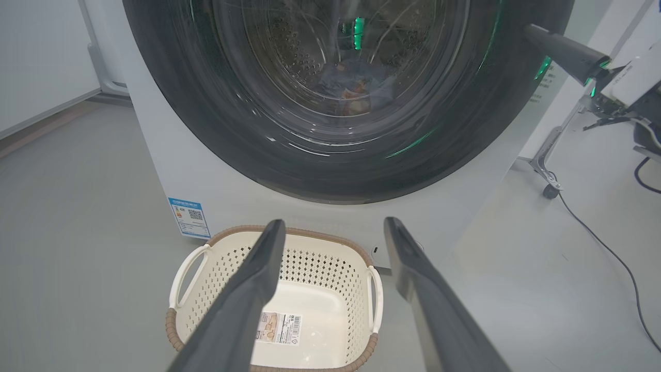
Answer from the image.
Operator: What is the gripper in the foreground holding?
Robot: Nothing, it's open and empty
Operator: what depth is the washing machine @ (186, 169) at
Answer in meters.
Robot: 0.437m
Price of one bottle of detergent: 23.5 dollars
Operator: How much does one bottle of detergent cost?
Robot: One bottle of detergent costs 23.5 dollars.
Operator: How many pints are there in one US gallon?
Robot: 8 pints
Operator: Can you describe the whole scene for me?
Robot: A white front-loading washing machine with a big dark round door stands on a pale grey floor. A cream basket with a brown rim sits in front of it, and two dark gripper fingers reach in from the bottom. Part of some other equipment and a black cable are visible on the right.
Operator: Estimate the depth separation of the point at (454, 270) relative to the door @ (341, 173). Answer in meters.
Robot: 0.252m
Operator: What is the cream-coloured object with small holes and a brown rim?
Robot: A laundry basket
